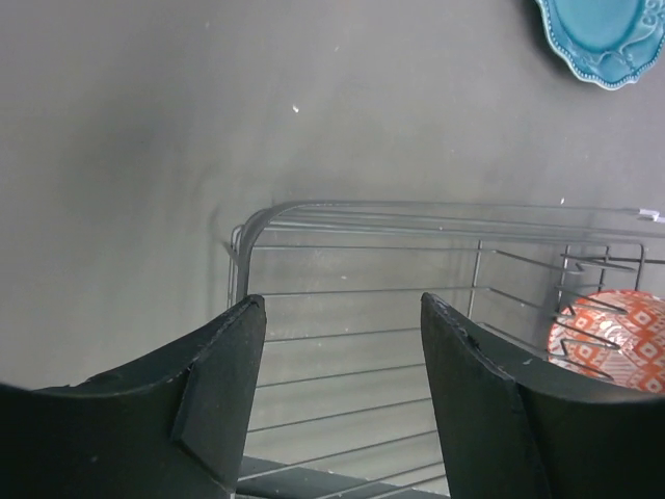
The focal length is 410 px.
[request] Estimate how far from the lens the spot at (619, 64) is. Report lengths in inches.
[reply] 14.3
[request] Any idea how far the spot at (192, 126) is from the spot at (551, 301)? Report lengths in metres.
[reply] 0.363
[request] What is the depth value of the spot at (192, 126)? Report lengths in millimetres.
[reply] 236
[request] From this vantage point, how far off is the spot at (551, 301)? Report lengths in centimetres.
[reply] 40.2
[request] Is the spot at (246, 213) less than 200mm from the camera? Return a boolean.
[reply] False
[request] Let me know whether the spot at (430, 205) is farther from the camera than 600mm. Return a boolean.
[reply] False
